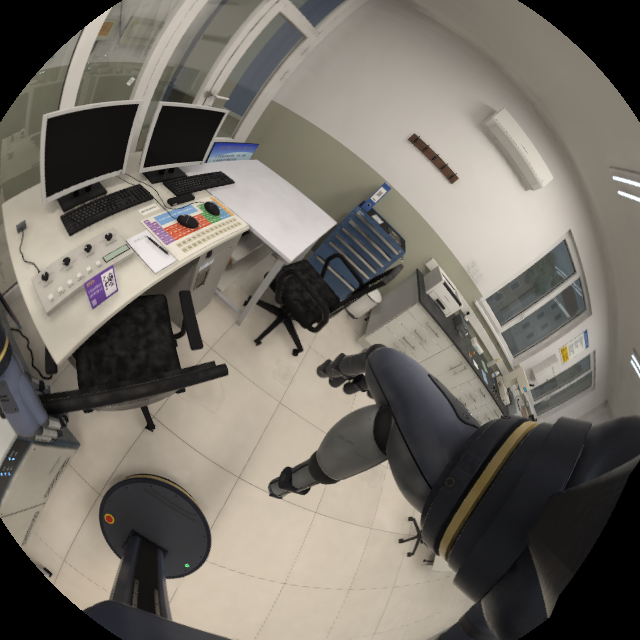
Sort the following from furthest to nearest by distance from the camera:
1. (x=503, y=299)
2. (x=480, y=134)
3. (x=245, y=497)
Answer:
(x=503, y=299), (x=480, y=134), (x=245, y=497)

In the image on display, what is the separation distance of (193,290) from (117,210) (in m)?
0.58

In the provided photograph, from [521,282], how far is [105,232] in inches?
218.05

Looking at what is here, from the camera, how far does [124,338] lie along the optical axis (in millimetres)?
663

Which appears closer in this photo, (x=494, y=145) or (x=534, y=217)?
(x=494, y=145)

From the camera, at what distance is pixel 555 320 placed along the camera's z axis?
10.511 ft

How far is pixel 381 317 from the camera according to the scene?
2.23m

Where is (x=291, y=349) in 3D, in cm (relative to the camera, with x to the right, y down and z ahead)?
(-23.0, 23.8, 181.1)

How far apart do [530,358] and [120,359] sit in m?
4.24

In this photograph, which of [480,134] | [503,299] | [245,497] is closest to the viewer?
[245,497]

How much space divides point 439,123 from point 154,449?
3.24m

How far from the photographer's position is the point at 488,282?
2047 mm

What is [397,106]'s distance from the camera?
53.17 inches

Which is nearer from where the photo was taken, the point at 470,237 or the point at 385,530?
the point at 385,530

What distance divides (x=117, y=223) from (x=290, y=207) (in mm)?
1122

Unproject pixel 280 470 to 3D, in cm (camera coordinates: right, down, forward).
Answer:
(-25.4, 96.7, 122.0)

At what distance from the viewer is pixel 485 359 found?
255.9cm

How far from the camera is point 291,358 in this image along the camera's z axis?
1.76m

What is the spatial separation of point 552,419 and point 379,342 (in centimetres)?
488.7

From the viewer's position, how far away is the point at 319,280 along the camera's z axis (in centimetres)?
165.7

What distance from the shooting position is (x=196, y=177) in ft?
3.21

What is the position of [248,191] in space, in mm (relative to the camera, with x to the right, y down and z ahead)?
(-457, -822, 1240)

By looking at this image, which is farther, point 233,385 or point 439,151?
point 439,151
